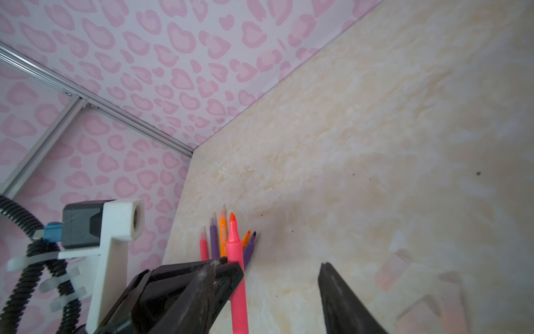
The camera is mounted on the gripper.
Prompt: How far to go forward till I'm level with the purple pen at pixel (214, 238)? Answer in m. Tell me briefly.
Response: About 0.260 m, forward only.

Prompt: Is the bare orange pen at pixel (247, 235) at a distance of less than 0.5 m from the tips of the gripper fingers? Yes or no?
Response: Yes

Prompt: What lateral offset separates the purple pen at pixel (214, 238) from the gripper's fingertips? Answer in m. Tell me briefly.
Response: From here, 0.116 m left.

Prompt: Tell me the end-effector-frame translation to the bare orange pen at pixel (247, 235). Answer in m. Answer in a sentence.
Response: Shift 0.032 m left, 0.190 m down and 0.210 m forward.

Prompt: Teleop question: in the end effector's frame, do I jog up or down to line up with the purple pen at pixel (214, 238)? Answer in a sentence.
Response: To aim directly at the purple pen at pixel (214, 238), the end effector must shift, in its own frame, down.

